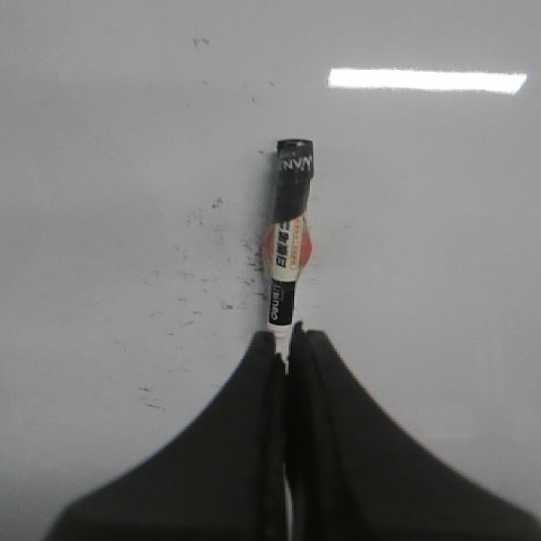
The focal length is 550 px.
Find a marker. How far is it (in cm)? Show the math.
Position in the image: (287, 245)
Edges: (263, 246), (310, 247)
Size in the image = sqrt((310 - 263)^2 + (247 - 246)^2) = 47 px
Physical size: about 2.8 cm
Distance = focal length * physical size / size in the image = 550 * 2.8 / 47 = 32.8 cm
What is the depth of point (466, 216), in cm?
33.3
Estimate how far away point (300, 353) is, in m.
0.112
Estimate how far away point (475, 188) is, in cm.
32.8
